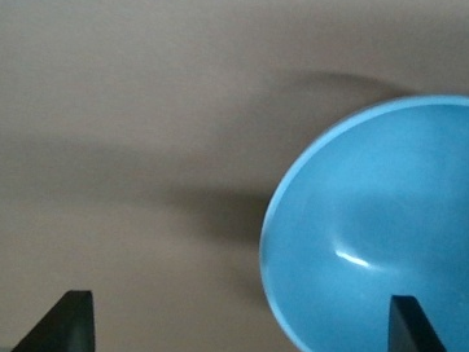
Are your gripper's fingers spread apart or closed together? Spread apart
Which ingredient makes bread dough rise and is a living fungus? Yeast
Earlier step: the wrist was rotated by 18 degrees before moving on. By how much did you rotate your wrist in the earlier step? 18 degrees
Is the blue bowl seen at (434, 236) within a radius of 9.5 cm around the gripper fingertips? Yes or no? No.
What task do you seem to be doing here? I seem to be moving my gripper over or towards a blue bowl.
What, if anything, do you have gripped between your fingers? Nothing
